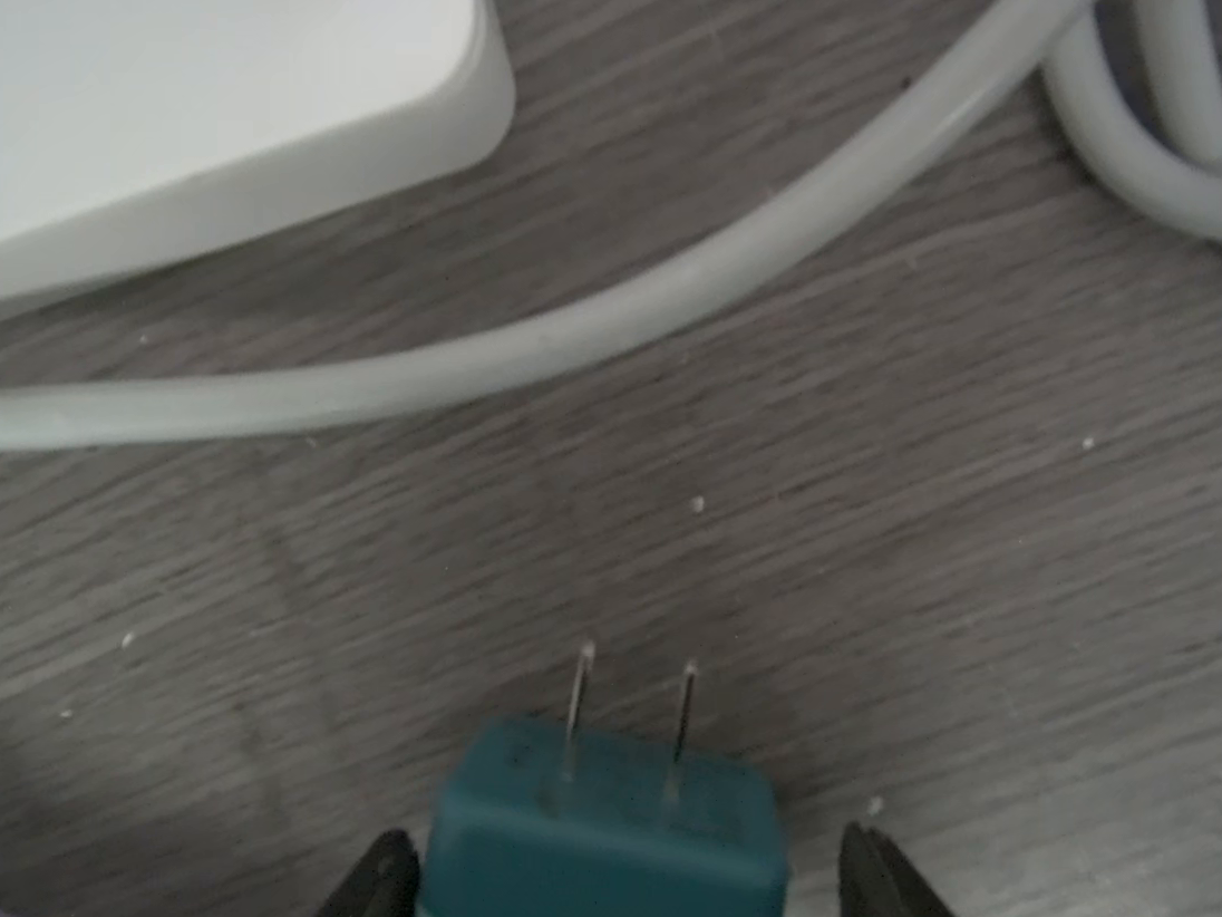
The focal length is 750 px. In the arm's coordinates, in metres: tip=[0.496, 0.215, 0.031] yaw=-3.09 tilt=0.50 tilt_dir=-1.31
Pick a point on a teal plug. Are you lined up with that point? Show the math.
Teal plug: pixel (607, 875)
Where the gripper would land: (647, 866)
Offset right in the image ~ -0.002 m
Offset up in the image ~ 0.008 m
Image right, in the arm's axes = (cos(yaw), sin(yaw)) = (cos(-3.09), sin(-3.09)) = (-0.999, -0.052)
Image up, in the arm's axes = (-sin(yaw), cos(yaw)) = (0.052, -0.999)
Move = offset right * image right + offset up * image up = -0.002 * (-0.999, -0.052) + 0.008 * (0.052, -0.999) = (0.002, -0.008) m
Target = tip + move = (0.496, 0.215) + (0.002, -0.008) = (0.498, 0.207) m
Length of the move = sqrt(0.002**2 + (-0.008)**2) = 0.008 m
Lined up (within 0.02 m)? 0.008 < 0.02, so yes
